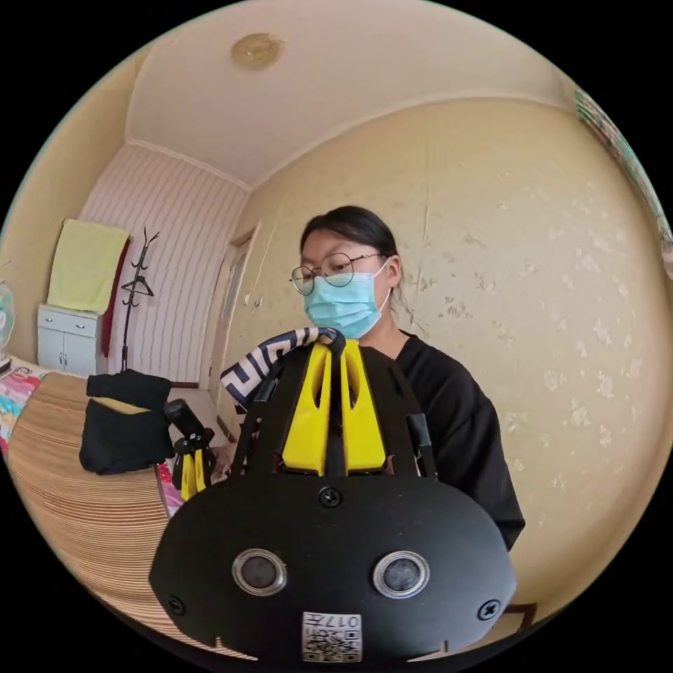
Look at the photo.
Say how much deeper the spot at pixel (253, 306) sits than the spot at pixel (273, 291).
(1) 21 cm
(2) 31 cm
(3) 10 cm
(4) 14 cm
1

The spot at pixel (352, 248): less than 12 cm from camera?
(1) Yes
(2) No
2

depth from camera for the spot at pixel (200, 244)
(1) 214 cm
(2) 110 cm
1

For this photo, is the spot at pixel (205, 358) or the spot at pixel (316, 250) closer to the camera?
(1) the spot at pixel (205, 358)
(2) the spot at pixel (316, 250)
2

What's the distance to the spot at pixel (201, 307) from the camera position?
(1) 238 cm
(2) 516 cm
1

